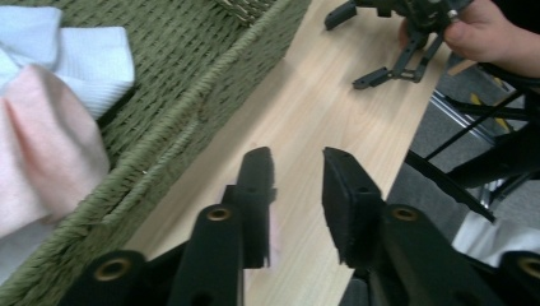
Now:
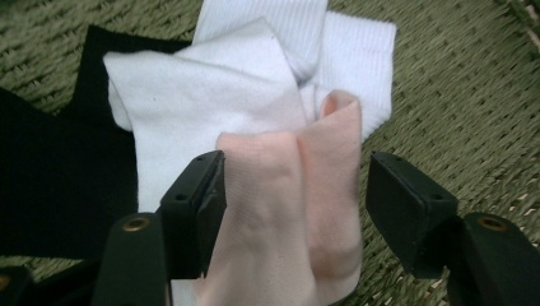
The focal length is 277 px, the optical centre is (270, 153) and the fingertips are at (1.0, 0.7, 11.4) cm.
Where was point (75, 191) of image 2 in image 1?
out of view
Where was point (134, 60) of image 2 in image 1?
out of view
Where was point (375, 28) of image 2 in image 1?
[106, 32]
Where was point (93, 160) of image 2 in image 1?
out of view
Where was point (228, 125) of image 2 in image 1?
out of view
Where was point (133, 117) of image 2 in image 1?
out of view
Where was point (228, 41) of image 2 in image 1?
out of view
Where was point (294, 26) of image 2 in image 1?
[32, 42]
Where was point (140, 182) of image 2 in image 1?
out of view
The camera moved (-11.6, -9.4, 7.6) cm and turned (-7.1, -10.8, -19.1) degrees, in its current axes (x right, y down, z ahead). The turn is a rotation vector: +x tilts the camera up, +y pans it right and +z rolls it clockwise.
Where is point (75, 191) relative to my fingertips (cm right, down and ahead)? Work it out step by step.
In image 1: out of view, so can't triangulate
Depth ≈ 12.8 cm
Right of the camera = (x − centre x) × depth ÷ focal length = (75 − 270) × 12.8 ÷ 277 = -9.0 cm
Down from the camera = (y − centre y) × depth ÷ focal length = (191 − 153) × 12.8 ÷ 277 = 1.8 cm
Offset = (right, down, depth) − fingertips = (-9.0, 1.8, 12.8) − (1.0, 0.7, 11.4) = (-10.0, 1.1, 1.4) cm
Would the fingertips close on that exact spot? no
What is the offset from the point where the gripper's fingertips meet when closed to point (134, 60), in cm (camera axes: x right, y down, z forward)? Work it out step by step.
In image 1: out of view, so can't triangulate
Depth ≈ 11.9 cm
Right of the camera = (x − centre x) × depth ÷ focal length = (134 − 270) × 11.9 ÷ 277 = -5.8 cm
Down from the camera = (y − centre y) × depth ÷ focal length = (60 − 153) × 11.9 ÷ 277 = -4.0 cm
Offset = (right, down, depth) − fingertips = (-5.8, -4.0, 11.9) − (1.0, 0.7, 11.4) = (-6.8, -4.7, 0.5) cm
Would the fingertips close on that exact spot? no
